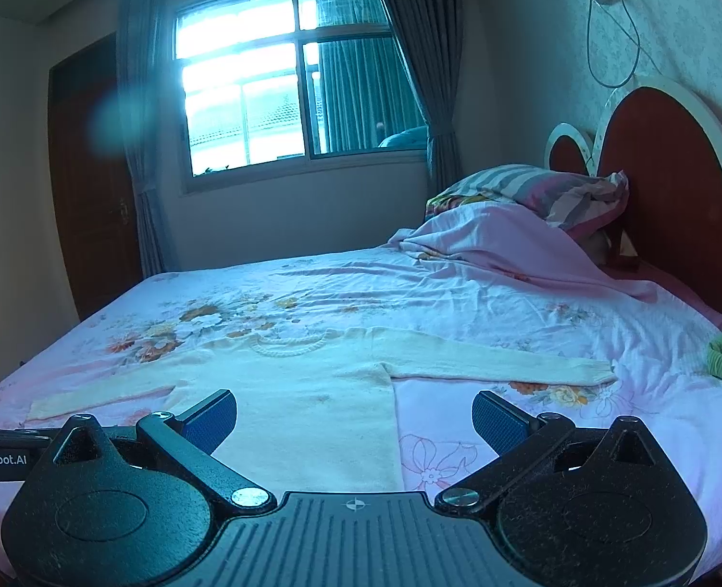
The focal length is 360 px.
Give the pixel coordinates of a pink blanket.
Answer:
[510, 244]

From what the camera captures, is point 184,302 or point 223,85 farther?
point 223,85

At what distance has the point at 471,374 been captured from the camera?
546mm

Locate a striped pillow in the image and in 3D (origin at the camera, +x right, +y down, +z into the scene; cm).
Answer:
[539,186], at (55.7, -33.7, 99.3)

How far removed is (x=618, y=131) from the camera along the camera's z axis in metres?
0.90

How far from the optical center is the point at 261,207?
2180 mm

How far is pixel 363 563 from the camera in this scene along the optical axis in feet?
0.13

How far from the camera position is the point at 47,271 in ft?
6.73

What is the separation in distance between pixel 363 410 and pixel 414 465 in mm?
130

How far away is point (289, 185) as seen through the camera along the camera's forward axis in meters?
2.16

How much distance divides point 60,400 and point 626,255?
161.0cm

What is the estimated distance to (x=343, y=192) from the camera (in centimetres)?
218.7

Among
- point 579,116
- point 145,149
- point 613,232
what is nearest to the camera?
point 613,232

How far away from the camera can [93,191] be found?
2.05 meters

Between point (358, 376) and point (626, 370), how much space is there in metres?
0.47

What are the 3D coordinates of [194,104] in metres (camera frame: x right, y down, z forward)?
(-1.165, -1.349, 2.087)

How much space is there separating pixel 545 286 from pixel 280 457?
2.587 feet

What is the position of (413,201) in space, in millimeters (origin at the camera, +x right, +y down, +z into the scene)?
(333, -581, 2214)

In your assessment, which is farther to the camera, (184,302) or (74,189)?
(74,189)
